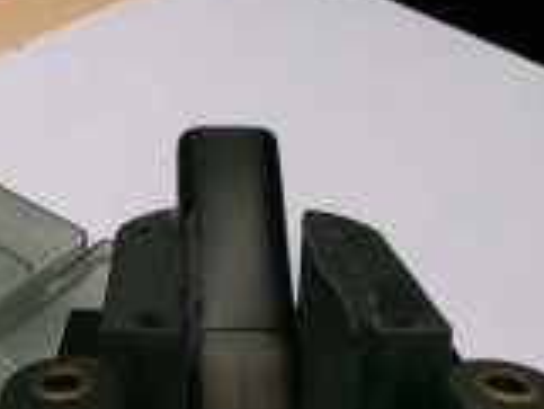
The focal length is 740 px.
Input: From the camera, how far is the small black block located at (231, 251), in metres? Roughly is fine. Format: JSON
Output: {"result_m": 0.10}
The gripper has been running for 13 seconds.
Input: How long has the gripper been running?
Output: It has been running for 13 seconds.
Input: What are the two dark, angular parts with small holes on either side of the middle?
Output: They are the jaws of the gripper.
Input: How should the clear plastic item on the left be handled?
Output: Gently, without squeezing hard.
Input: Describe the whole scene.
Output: Two dark gripper jaws reach in from the bottom, with a smooth black object between them. A plain white surface fills most of the background, with clear plastic at the left. A bit of light wood shows in the top left corner, and the top right corner is dark.
